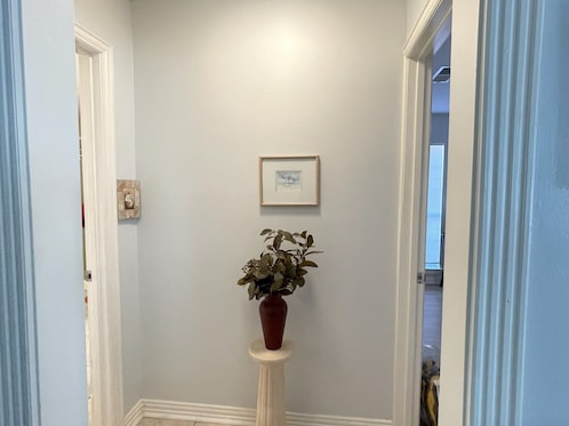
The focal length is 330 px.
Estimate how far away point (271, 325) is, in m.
1.595
